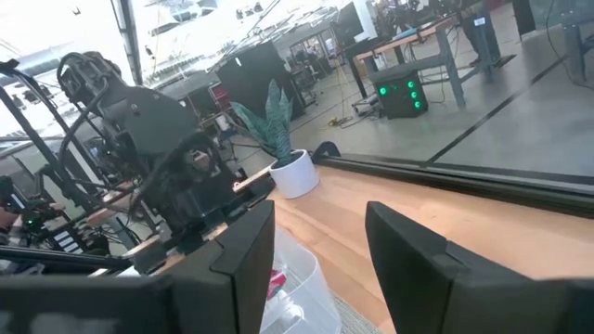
The additional distance from the camera to the spot at pixel 262,62, beyond the spot at pixel 472,19, is 3.5 feet.
The distance from the camera to the spot at pixel 530,56 is 11.8 feet.
In this image, the depth of the spot at pixel 525,73 is roughly 10.8 feet.
Of the spot at pixel 52,226 and the spot at pixel 104,19, the camera is closer to the spot at pixel 52,226.
Seen from the camera, the spot at pixel 400,58 lies at a depth of 12.2 feet.
Going straight from the spot at pixel 52,226 to the spot at pixel 472,19 covers 14.6 feet.
